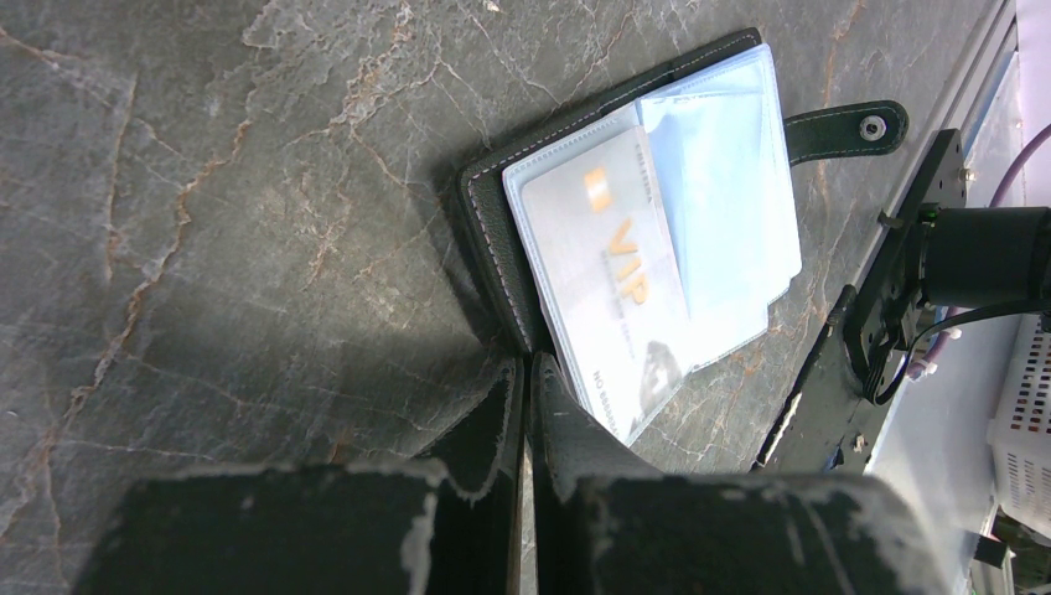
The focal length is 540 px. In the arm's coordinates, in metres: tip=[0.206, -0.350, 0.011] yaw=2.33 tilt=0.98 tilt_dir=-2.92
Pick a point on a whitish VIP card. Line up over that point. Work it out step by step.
Whitish VIP card: pixel (596, 223)
Where the gripper would land: (515, 362)
Error right in the image ≈ 0.022 m
Error up in the image ≈ 0.039 m
Image right, in the arm's axes = (cos(yaw), sin(yaw)) = (cos(2.33), sin(2.33)) = (-0.688, 0.725)
Image up, in the arm's axes = (-sin(yaw), cos(yaw)) = (-0.725, -0.688)
Move = error right · image right + error up · image up = 0.022 · (-0.688, 0.725) + 0.039 · (-0.725, -0.688) = (-0.043, -0.011) m
Goal = tip + move = (0.206, -0.350) + (-0.043, -0.011) = (0.163, -0.361) m
Length of the move = √((-0.043)² + (-0.011)²) = 0.044 m
Lined up to begin with (within 0.02 m)? 0.044 ≥ 0.02, so no
